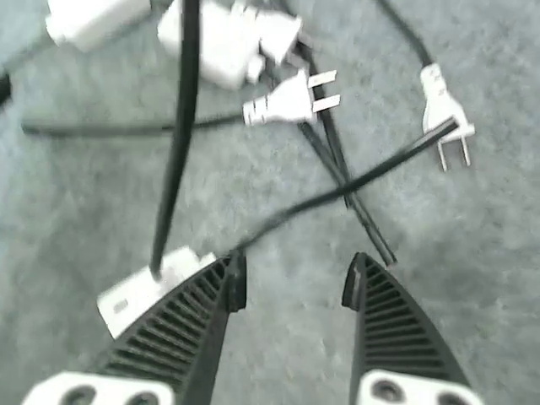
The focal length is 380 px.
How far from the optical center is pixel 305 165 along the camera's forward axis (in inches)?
8.03

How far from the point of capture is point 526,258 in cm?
18.7

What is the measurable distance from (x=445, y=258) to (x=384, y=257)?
0.031 metres

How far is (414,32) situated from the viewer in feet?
0.704

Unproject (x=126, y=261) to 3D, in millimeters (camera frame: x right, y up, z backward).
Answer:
(-73, -33, -201)

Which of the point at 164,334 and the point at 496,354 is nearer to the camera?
the point at 164,334

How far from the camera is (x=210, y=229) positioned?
201 mm

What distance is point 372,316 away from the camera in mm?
98

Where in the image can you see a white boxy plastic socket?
(139, 291)

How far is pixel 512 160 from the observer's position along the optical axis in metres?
0.197

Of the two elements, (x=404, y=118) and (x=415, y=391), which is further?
(x=404, y=118)

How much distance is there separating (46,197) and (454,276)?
216mm

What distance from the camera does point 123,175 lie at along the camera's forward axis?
0.210m

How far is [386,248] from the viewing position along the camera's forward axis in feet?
0.617

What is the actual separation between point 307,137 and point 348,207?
4.3cm

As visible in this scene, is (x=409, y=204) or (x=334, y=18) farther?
(x=334, y=18)

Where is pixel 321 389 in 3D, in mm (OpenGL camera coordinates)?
(27, -91, -183)

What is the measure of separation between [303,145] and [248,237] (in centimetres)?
5.7
